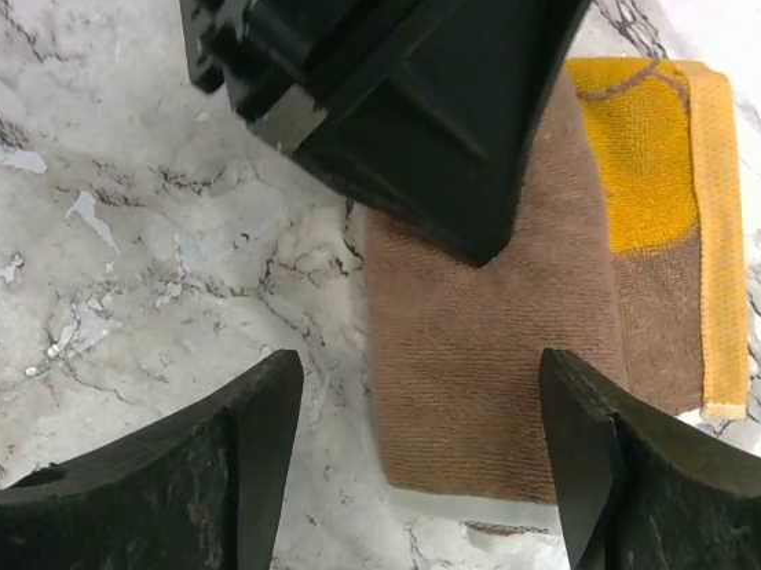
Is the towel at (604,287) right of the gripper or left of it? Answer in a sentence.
With respect to the fingers, the towel at (604,287) is located on the right.
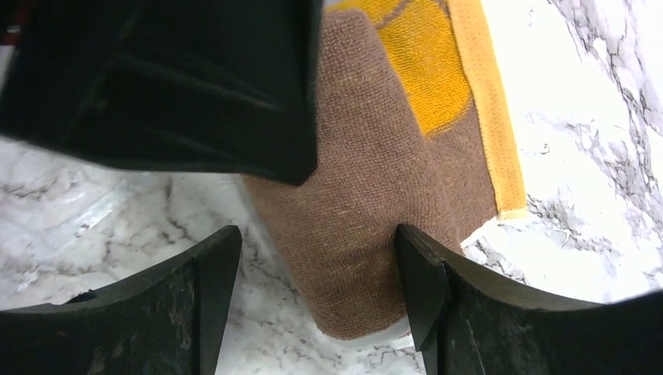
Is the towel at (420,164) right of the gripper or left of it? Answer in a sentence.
With respect to the fingers, the towel at (420,164) is located on the right.
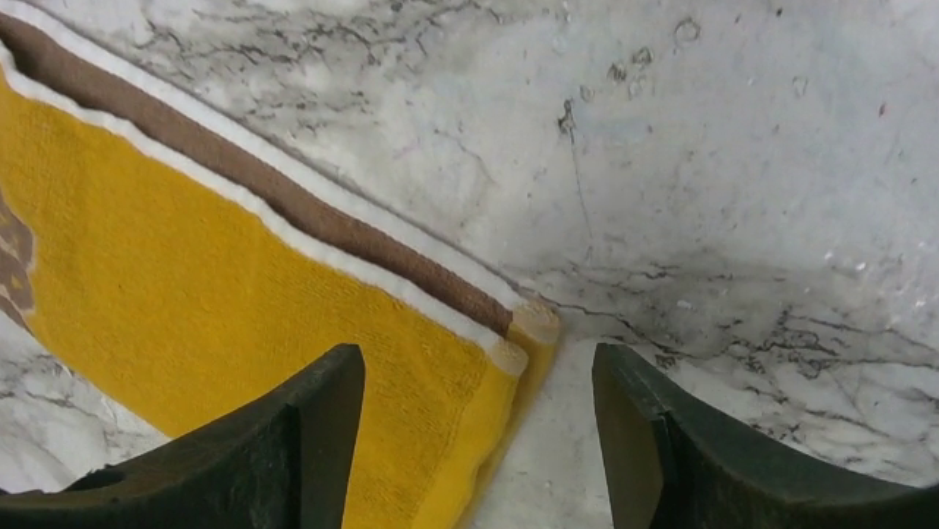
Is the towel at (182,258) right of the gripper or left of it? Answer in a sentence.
With respect to the fingers, the towel at (182,258) is located on the left.
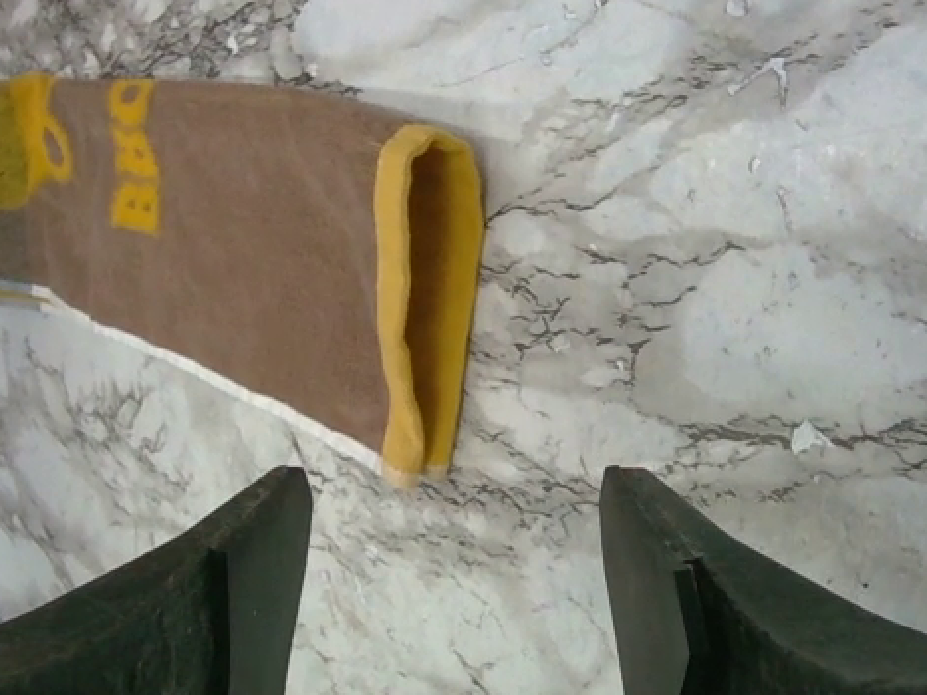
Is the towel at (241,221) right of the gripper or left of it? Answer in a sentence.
With respect to the fingers, the towel at (241,221) is located on the left.
